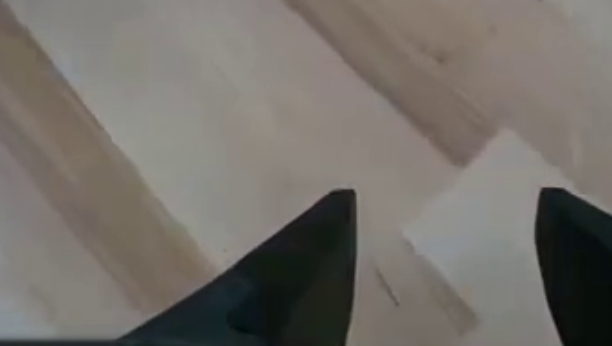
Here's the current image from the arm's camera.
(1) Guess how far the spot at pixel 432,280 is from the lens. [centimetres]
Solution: It's 15 cm away.
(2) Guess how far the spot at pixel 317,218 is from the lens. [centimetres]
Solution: It's 9 cm away.
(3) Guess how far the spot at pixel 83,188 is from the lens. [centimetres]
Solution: It's 19 cm away.
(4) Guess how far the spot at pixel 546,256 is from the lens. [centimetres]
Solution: It's 10 cm away.
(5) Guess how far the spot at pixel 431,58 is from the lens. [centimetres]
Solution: It's 17 cm away.
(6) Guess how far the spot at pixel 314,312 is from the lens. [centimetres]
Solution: It's 7 cm away.
